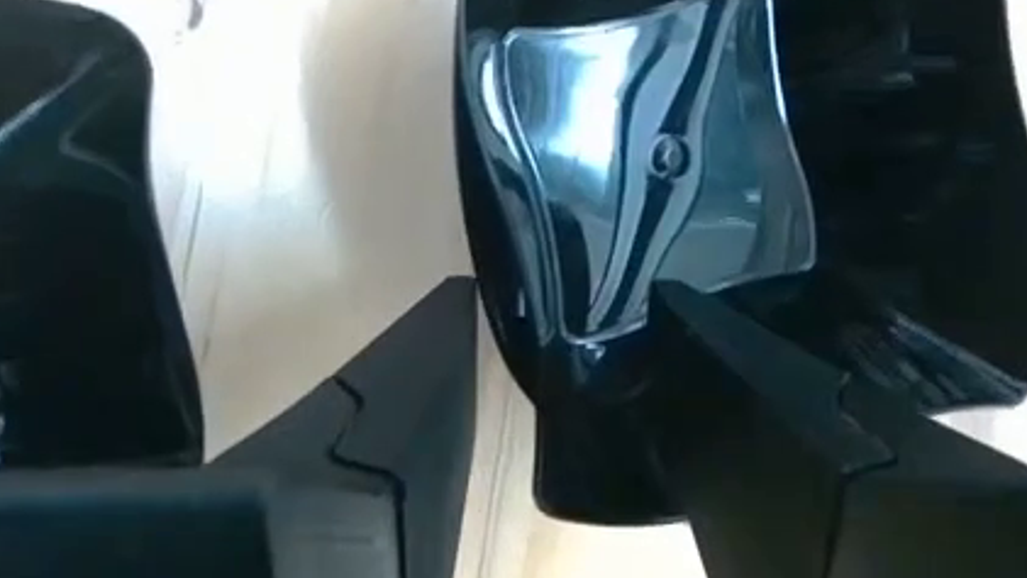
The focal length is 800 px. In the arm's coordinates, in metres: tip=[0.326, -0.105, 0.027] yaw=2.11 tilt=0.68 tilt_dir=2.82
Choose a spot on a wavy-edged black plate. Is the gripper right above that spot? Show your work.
Wavy-edged black plate: pixel (855, 98)
Spot straight below the gripper: (564, 309)
Gap right in the image ≈ 0.040 m
Gap up in the image ≈ 0.030 m
Image right, in the arm's axes = (cos(yaw), sin(yaw)) = (cos(2.11), sin(2.11)) = (-0.513, 0.858)
Image up, in the arm's axes = (-sin(yaw), cos(yaw)) = (-0.858, -0.513)
Move = gap right × image right + gap up × image up = 0.040 × (-0.513, 0.858) + 0.030 × (-0.858, -0.513) = (-0.046, 0.019) m
Target = tip + move = (0.326, -0.105) + (-0.046, 0.019) = (0.280, -0.086) m
Length of the move = √((-0.046)² + 0.019²) = 0.050 m
Lined up (within 0.02 m)? 0.050 ≥ 0.02, so no
